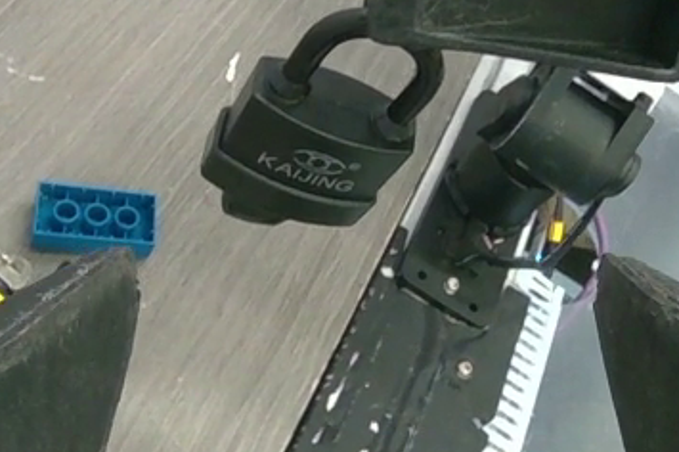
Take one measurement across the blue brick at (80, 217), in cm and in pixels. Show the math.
Real size ~ 6.4 cm
Endpoints: (34, 215), (154, 222)
Size in the image = sqrt((154 - 34)**2 + (222 - 215)**2) = 120 px
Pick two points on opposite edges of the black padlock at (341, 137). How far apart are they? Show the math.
Real size ~ 5.4 cm
Endpoints: (246, 86), (399, 168)
Size in the image = sqrt((399 - 246)**2 + (168 - 86)**2) = 174 px
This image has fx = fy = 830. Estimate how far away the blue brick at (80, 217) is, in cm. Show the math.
Distance from the camera = focal length * real size / size in the image = 830 * 6.4 / 120 = 44.3 cm
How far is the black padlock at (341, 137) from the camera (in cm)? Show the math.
Distance from the camera = focal length * real size / size in the image = 830 * 5.4 / 174 = 25.8 cm
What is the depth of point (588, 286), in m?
0.595
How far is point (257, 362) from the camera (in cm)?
46.5
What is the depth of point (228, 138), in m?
0.256
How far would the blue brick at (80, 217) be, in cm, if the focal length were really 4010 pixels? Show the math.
Distance from the camera = focal length * real size / size in the image = 4010 * 6.4 / 120 = 213.9 cm
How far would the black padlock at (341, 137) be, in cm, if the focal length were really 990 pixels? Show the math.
Distance from the camera = focal length * real size / size in the image = 990 * 5.4 / 174 = 30.7 cm
